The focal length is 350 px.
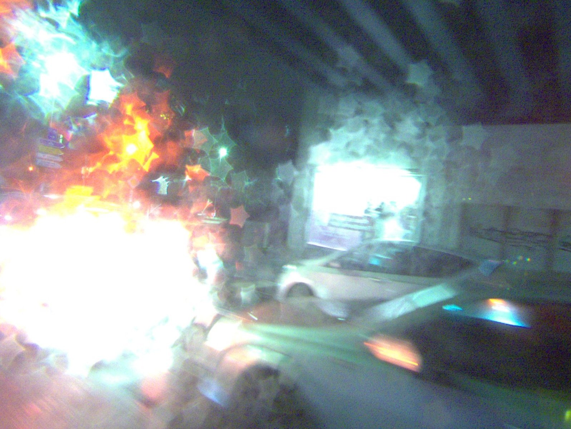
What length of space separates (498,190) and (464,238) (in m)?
1.54

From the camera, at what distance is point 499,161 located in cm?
964

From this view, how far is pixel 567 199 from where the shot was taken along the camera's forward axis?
879cm

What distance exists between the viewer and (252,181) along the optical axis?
3176 cm

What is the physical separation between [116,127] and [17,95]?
36.1m

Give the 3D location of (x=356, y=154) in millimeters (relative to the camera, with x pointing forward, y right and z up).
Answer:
(11868, 2392, 1933)

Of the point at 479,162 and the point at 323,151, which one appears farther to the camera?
the point at 323,151

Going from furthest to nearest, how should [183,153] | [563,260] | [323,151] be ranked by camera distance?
[183,153]
[323,151]
[563,260]

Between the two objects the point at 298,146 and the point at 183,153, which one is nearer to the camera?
the point at 298,146

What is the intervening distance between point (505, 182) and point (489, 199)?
23.2 inches

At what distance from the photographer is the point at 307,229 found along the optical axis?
12.5 m

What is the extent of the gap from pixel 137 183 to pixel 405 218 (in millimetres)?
10562

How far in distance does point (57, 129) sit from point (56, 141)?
0.89 m

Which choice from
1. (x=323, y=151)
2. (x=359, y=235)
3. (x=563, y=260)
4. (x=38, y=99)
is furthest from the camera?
(x=38, y=99)

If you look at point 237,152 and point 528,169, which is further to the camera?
point 237,152

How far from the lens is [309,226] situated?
40.8 ft

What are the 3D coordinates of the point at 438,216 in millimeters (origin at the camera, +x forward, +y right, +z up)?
(10389, 4544, -55)

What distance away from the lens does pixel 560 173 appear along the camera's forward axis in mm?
8907

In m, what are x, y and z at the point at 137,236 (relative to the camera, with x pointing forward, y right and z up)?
(4.55, -1.89, -0.27)

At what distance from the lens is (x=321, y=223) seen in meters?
12.3

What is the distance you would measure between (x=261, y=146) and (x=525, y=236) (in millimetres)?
24107

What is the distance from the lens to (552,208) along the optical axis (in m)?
8.93

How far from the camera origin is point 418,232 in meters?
10.5
